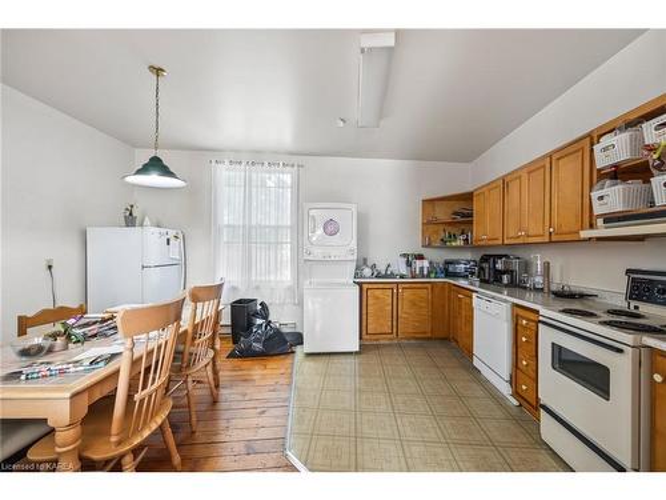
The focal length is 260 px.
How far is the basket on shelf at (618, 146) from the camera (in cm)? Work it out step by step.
Edge pixels: (593, 155), (643, 140)
True size ≈ 28.4 cm
Size in pixels = √((643 - 593)² + (155 - 140)²) = 52 px
Depth = focal length · true size / size in pixels = 260 · 28.4 / 52 = 142.0 cm
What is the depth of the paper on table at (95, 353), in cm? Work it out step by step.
Edge pixels: (73, 357), (123, 347)
True size ≈ 25.3 cm
Size in pixels = √((123 - 73)² + (357 - 347)²) = 51 px
Depth = focal length · true size / size in pixels = 260 · 25.3 / 51 = 129.0 cm
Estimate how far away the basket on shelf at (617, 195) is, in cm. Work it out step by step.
Edge pixels: (590, 199), (651, 190)
True size ≈ 33.3 cm
Size in pixels = √((651 - 590)² + (199 - 190)²) = 62 px
Depth = focal length · true size / size in pixels = 260 · 33.3 / 62 = 139.6 cm
